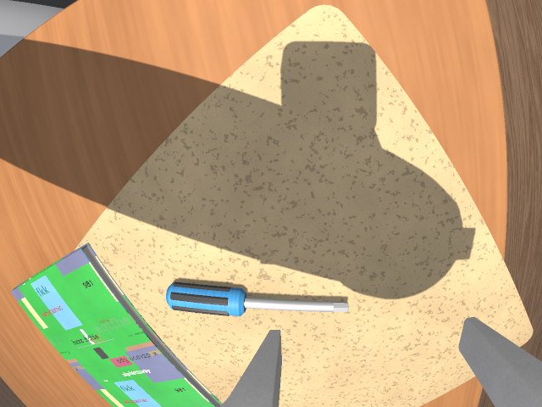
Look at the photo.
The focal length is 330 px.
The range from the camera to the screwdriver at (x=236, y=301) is 204 mm.
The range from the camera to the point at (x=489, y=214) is 183 mm.
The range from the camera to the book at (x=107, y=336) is 247 mm.
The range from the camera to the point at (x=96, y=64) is 176 mm.
